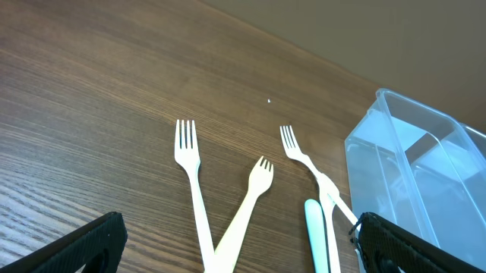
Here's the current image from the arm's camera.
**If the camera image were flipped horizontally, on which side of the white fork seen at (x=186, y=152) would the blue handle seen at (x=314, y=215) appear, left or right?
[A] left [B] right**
[A]

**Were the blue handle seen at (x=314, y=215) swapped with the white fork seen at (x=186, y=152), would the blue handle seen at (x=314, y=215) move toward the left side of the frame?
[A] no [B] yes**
[B]

